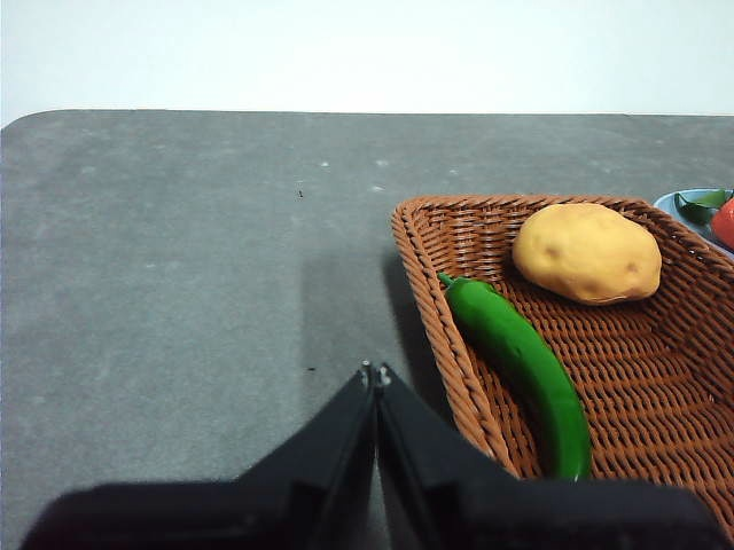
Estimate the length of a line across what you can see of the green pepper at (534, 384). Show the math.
True size ~ 12.6 cm
Edge pixels: (467, 278), (589, 471)
Size in the image = sqrt((589 - 467)**2 + (471 - 278)**2) = 228 px
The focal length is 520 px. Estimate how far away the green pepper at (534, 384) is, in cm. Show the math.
Depth = focal length * true size / size in the image = 520 * 12.6 / 228 = 28.7 cm
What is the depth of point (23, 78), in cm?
64.6
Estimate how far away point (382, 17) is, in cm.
67.6
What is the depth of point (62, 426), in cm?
26.0
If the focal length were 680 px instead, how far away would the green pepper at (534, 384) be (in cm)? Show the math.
Depth = focal length * true size / size in the image = 680 * 12.6 / 228 = 37.6 cm
